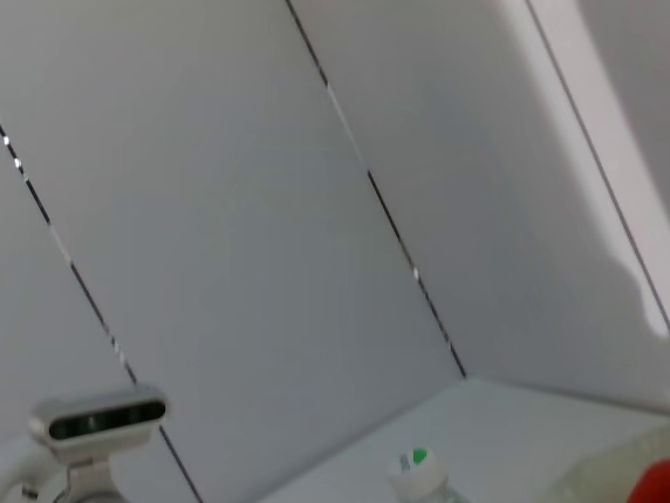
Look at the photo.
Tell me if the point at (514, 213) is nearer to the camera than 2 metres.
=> Yep.
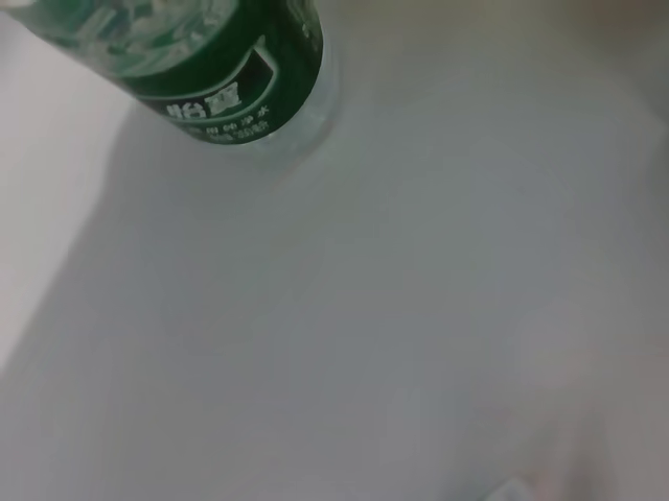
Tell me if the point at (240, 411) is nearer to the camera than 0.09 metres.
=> Nope.
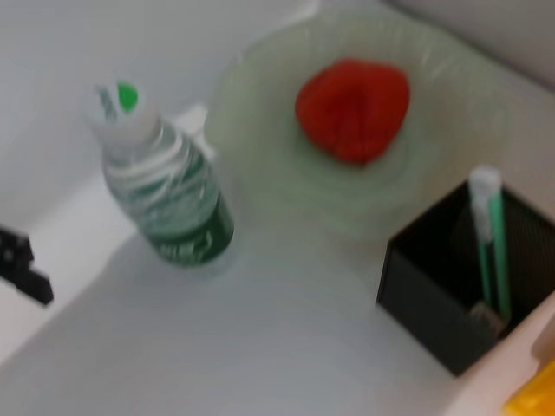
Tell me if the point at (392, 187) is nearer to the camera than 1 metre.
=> Yep.
